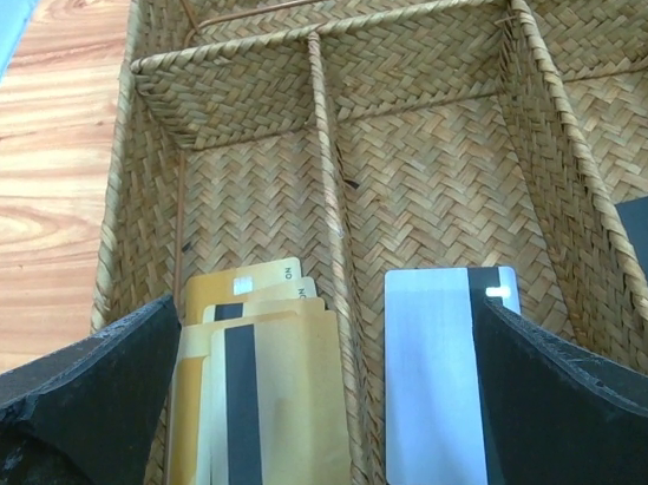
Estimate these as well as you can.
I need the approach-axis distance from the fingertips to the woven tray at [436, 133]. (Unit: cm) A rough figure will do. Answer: approx. 12 centimetres
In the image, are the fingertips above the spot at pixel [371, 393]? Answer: yes
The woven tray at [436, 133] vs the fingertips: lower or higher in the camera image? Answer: higher
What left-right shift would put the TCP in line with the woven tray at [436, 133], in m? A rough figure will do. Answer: 0.05 metres to the right
